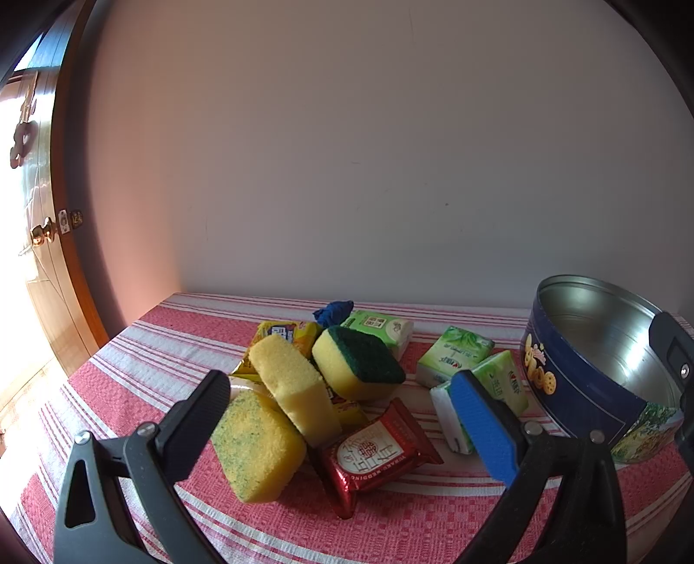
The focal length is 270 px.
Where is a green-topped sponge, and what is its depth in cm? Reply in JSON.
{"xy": [352, 361], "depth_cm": 17.6}
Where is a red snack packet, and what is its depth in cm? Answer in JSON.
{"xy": [389, 447], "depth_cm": 13.6}
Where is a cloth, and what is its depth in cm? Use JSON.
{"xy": [423, 517], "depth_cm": 11.5}
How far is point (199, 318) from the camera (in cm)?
35.7
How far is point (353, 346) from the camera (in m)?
0.19
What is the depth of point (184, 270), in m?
0.45
